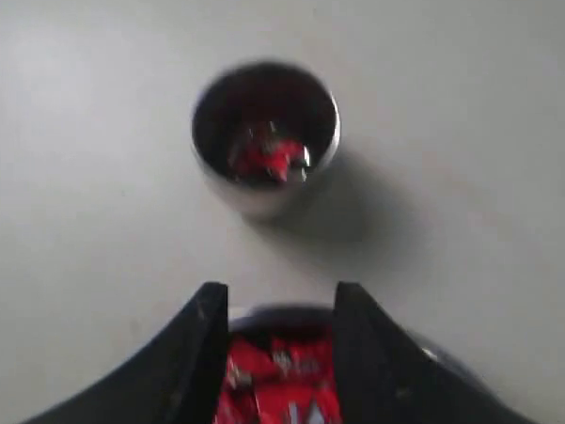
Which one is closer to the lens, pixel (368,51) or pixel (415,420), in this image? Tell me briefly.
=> Pixel (415,420) is closer.
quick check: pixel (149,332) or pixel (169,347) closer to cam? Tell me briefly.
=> I'd say pixel (169,347).
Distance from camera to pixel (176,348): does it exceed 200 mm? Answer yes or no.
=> no
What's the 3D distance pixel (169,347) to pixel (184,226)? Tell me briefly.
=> Straight line: 182 mm.
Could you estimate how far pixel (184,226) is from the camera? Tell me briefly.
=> Roughly 262 mm from the viewpoint.
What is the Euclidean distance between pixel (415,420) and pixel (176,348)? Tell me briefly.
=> Around 42 mm, point to point.
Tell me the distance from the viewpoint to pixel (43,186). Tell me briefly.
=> It's 267 mm away.
